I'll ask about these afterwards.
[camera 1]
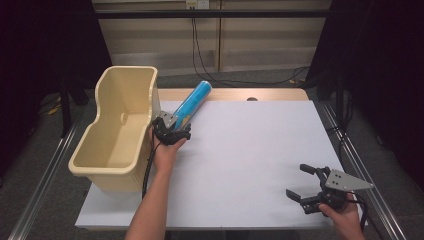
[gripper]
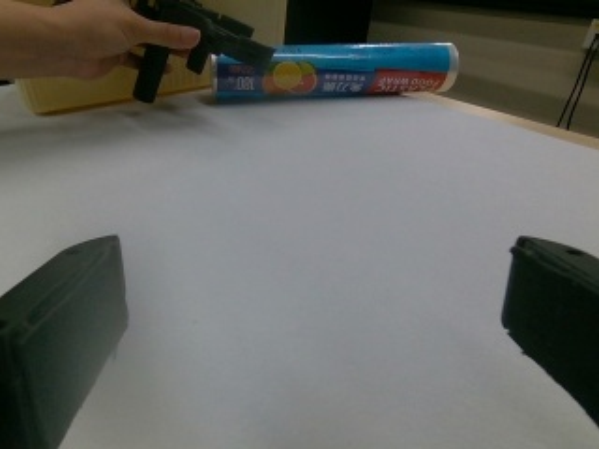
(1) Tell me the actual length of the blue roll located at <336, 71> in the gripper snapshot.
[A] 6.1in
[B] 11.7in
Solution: B
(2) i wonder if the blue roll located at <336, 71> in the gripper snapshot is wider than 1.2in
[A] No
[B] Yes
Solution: B
